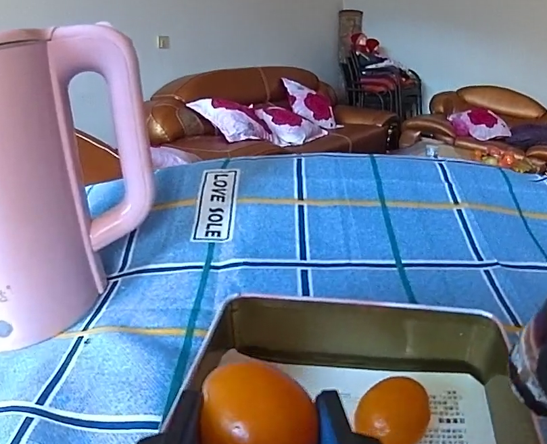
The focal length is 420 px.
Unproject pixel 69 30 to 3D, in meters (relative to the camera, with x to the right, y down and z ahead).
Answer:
(-0.133, -0.136, 0.234)

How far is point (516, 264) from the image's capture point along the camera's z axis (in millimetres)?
321

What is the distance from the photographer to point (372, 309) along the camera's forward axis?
20.8 cm

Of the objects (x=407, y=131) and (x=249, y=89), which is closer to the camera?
(x=249, y=89)

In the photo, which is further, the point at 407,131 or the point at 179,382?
the point at 407,131

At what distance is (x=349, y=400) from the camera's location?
0.201m

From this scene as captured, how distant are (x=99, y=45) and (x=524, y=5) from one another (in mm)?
4418

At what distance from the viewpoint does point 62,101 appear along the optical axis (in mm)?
250

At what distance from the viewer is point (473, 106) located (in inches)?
132.59

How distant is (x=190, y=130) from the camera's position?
231.3 centimetres

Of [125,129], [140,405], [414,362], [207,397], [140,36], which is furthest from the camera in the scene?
[140,36]

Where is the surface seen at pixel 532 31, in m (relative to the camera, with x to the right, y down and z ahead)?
(2.510, -2.011, 3.188)

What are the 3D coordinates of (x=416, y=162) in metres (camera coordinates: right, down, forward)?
(0.155, -0.069, 0.432)

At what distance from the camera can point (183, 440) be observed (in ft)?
0.276

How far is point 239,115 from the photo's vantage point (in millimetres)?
2287

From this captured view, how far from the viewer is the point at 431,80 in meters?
3.933

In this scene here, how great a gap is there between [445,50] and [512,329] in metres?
4.283

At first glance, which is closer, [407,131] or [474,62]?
[407,131]

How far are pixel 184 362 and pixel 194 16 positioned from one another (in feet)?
9.702

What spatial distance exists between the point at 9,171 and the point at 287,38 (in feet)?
12.234

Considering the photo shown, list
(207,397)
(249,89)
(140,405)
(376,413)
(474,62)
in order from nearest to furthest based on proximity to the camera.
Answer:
(207,397) → (376,413) → (140,405) → (249,89) → (474,62)

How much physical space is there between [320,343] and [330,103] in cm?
329.5

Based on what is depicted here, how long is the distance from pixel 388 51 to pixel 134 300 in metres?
4.483
